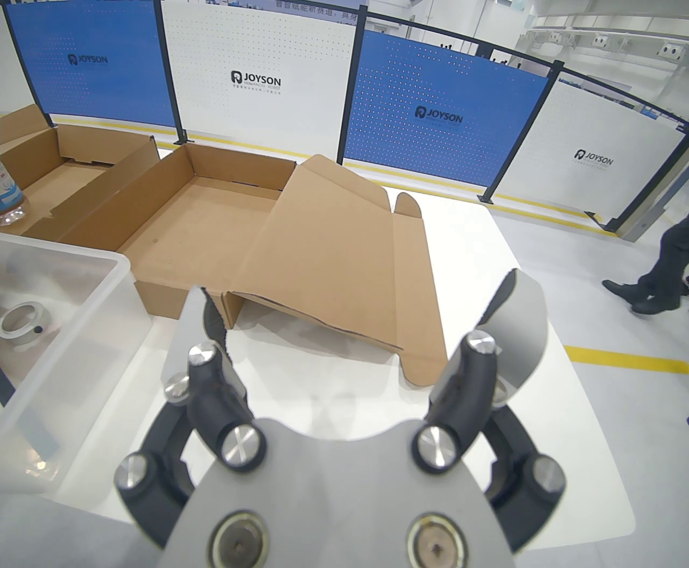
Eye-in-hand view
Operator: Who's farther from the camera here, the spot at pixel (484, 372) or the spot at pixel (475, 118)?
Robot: the spot at pixel (475, 118)
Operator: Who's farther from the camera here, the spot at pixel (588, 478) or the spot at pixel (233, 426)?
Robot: the spot at pixel (588, 478)
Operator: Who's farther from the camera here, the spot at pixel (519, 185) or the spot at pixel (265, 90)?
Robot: the spot at pixel (519, 185)
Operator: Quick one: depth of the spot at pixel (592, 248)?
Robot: 2.16 m
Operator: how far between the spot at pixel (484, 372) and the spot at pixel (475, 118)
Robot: 2.56 m
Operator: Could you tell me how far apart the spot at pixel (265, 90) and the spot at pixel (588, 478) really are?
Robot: 2.64 m
